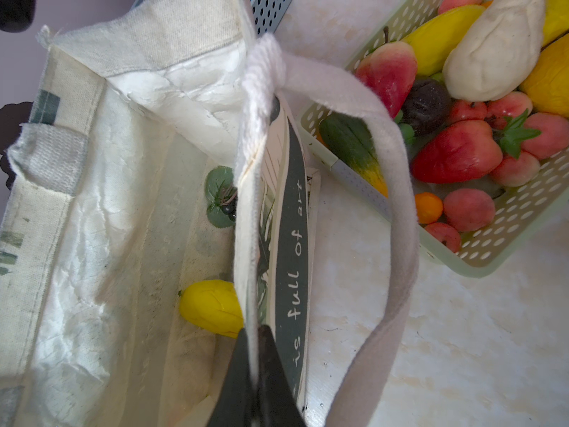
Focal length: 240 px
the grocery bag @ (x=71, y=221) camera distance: 141 millimeters.
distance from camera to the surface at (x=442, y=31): 273 millimeters.
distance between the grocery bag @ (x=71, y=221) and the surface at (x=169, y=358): 155 millimeters.
